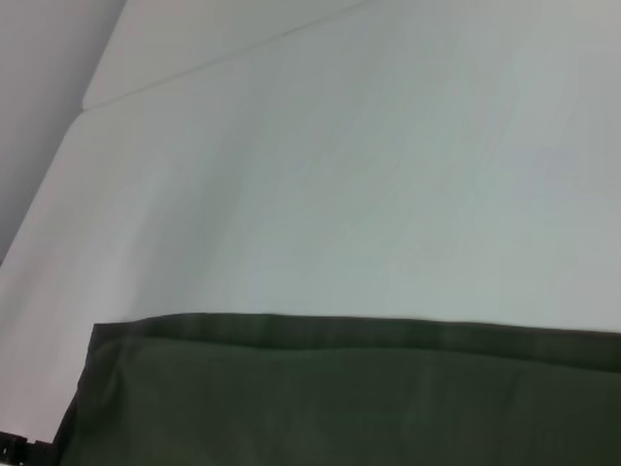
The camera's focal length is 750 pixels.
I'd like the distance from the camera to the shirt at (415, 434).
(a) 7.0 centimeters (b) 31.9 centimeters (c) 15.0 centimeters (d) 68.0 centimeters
(b)
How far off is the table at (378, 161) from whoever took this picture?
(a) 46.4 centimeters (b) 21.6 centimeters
(a)
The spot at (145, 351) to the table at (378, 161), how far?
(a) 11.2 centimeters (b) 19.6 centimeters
(b)
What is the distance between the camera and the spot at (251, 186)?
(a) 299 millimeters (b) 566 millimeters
(b)
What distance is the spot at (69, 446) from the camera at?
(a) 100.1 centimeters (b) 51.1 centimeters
(b)
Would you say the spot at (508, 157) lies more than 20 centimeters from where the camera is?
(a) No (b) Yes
(b)
